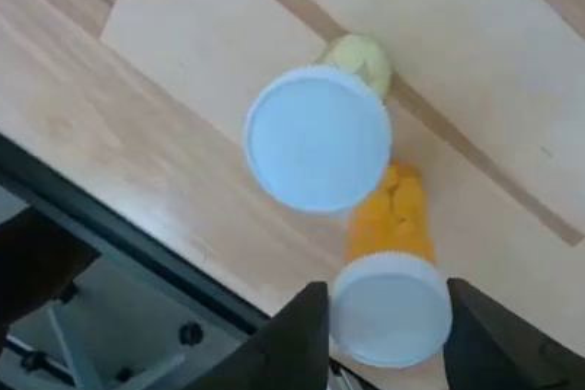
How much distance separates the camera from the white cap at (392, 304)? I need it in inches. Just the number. 3.7
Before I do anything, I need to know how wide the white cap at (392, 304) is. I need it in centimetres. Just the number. 2.4
